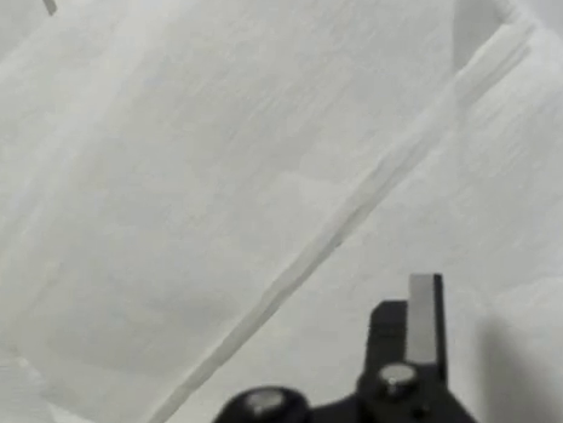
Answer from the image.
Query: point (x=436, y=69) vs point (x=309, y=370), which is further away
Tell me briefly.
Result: That's point (x=309, y=370).
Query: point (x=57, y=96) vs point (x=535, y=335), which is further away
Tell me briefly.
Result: That's point (x=57, y=96).
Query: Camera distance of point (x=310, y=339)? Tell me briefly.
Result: The depth is 233 millimetres.
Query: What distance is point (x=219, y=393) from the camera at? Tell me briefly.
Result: Its depth is about 260 millimetres.
